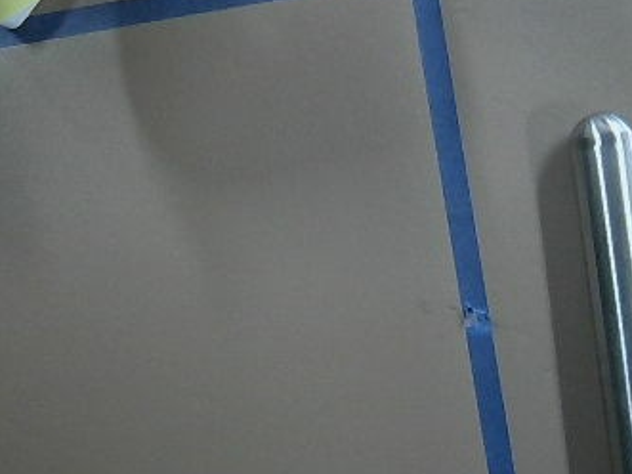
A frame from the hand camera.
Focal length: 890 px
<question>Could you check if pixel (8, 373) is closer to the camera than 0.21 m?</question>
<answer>nope</answer>
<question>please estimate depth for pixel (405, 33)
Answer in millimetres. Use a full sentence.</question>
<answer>The camera sees pixel (405, 33) at a depth of 328 mm.</answer>
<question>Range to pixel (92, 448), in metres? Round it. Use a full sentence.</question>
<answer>In camera coordinates, pixel (92, 448) has a depth of 0.35 m.</answer>
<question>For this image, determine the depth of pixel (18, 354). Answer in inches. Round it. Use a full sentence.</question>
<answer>Measured from the camera, pixel (18, 354) is 14 in away.</answer>
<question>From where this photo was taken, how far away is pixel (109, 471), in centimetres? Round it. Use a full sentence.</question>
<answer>Pixel (109, 471) appears at a camera distance of 35 cm.</answer>
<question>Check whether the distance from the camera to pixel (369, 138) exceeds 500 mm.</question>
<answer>nope</answer>
